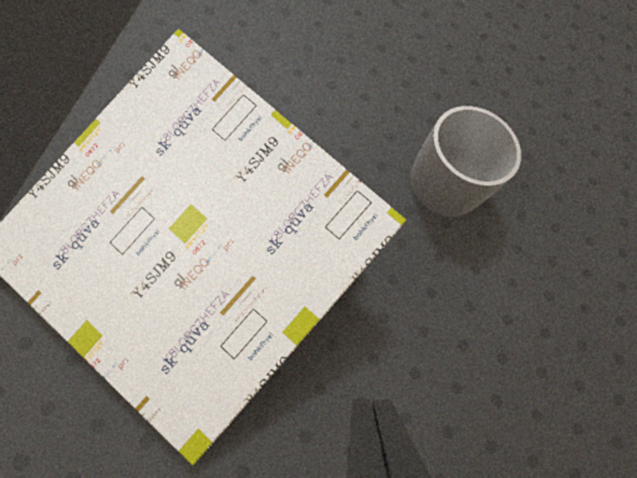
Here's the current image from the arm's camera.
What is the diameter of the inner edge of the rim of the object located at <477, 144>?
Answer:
approximately 1.9 inches
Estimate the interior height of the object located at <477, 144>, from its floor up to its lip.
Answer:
approximately 1.6 inches
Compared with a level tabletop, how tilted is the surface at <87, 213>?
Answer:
approximately 22 degrees
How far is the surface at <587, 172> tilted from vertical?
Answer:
approximately 90 degrees
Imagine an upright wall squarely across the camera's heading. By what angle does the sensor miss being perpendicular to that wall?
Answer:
approximately 25 degrees
